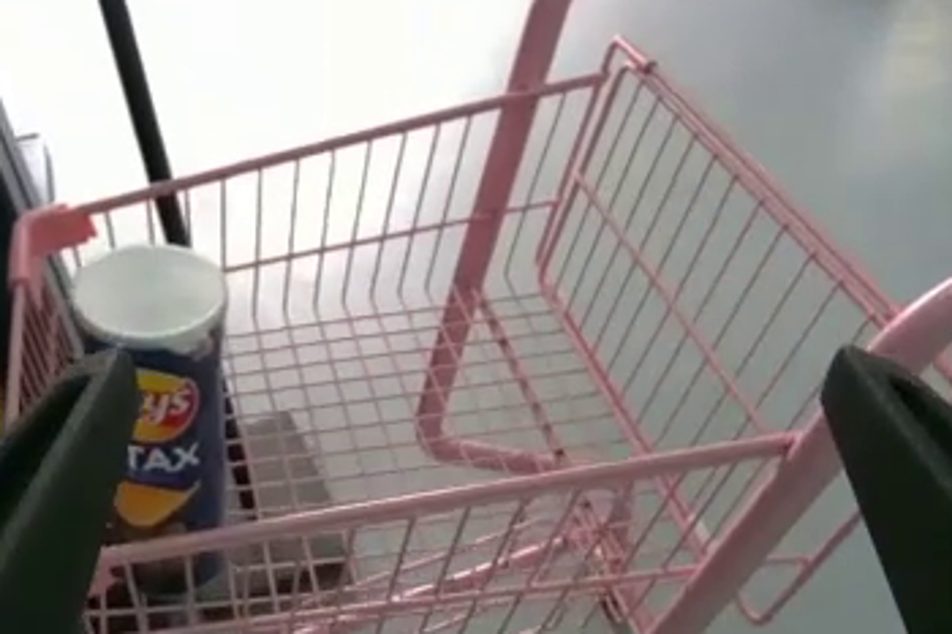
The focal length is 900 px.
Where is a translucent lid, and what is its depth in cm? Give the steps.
Location: (148, 295)
Edge pixels: (72, 299), (224, 299)
Size in pixels = 224 - 72 = 152 px
Real size ~ 6.5 cm
Distance from the camera = focal length * real size / size in pixels = 900 * 6.5 / 152 = 38.5 cm
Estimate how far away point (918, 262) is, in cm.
175.8
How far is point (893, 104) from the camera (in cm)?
213.1
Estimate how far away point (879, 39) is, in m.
2.34
